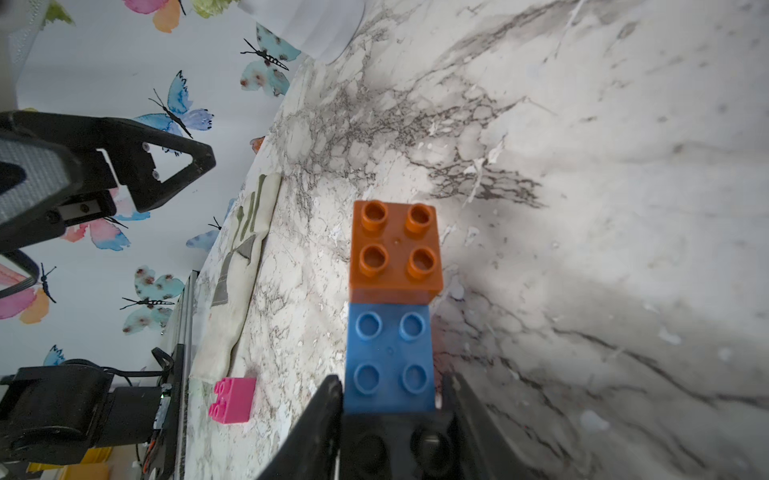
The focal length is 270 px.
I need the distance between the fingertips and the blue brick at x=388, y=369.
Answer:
~2.7 centimetres
